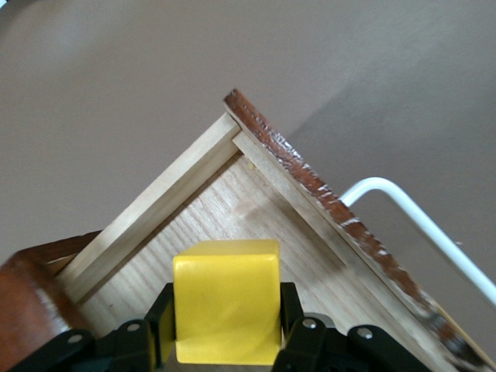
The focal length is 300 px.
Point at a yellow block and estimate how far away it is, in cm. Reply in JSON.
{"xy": [225, 310], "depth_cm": 13.9}
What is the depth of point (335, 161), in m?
0.315
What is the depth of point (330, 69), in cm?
31.5
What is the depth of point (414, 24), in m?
0.301
